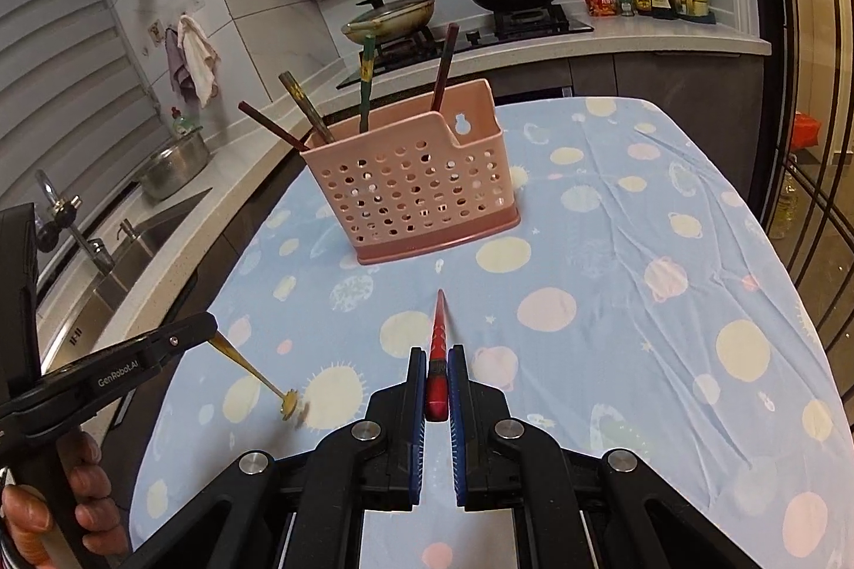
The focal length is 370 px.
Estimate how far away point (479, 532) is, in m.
0.182
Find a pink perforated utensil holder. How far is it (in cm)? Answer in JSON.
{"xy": [424, 181], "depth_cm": 33.4}
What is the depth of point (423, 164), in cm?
32.2
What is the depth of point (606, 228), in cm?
33.5
